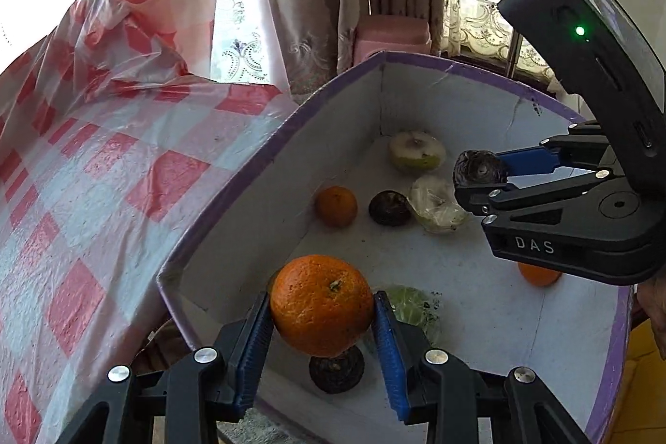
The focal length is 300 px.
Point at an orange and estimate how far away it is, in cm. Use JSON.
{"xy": [321, 303], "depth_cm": 10.2}
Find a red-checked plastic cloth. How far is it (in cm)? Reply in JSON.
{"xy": [76, 172], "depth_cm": 22.7}
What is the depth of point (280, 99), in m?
0.231
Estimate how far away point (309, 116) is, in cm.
22.6
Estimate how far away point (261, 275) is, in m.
0.245
